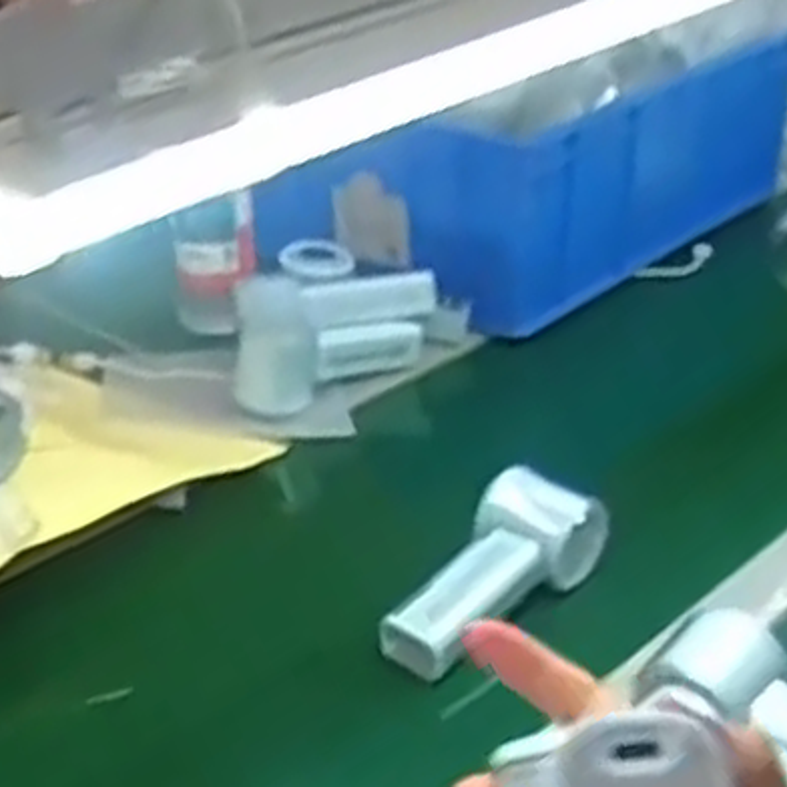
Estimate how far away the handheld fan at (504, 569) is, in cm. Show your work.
Edges: (571, 489), (420, 678)
Physical span ≈ 13.5 cm
Apparent span = √((571 - 420)² + (678 - 489)²) = 242 px
Focal length ≈ 1380 px
Distance from the camera = focal length · physical span / apparent span = 1380 · 13.5 / 242 = 77.0 cm
